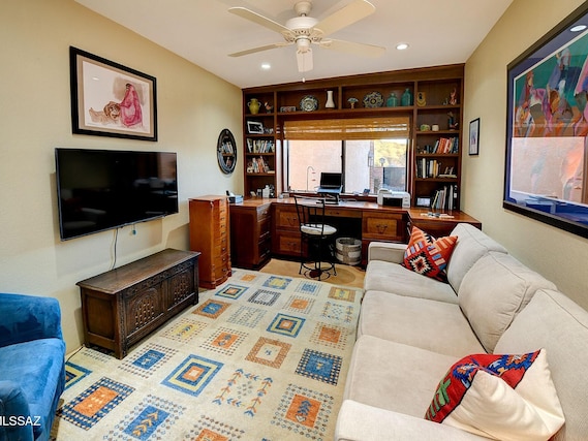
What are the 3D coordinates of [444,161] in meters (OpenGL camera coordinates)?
(1.97, 0.77, -4.34)

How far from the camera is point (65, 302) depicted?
2.32m

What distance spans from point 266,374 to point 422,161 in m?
3.36

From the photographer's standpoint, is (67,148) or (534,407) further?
(67,148)

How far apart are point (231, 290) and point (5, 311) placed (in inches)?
82.3

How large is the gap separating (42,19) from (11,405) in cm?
231

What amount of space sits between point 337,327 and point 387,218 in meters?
1.75

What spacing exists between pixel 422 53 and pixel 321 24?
1.80m

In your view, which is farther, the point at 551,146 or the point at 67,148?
the point at 67,148

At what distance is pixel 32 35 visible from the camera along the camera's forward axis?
6.65 ft

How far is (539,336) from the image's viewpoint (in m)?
1.22

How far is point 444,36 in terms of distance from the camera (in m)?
3.09

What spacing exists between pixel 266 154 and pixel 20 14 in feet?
10.8

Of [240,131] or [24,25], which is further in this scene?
[240,131]

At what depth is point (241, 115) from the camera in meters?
4.94

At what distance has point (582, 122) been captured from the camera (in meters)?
1.52

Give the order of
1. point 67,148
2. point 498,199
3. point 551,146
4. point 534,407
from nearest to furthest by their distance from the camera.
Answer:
point 534,407, point 551,146, point 67,148, point 498,199

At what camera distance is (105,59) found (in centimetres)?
254

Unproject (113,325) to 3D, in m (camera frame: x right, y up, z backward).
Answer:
(-1.30, -0.76, -2.29)

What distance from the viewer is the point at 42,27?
209 centimetres

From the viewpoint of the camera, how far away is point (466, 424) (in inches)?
39.6

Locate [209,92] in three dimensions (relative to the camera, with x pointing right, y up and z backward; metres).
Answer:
(-1.07, 1.62, -4.05)

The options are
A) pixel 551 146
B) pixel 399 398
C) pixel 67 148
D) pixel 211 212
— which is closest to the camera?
pixel 399 398
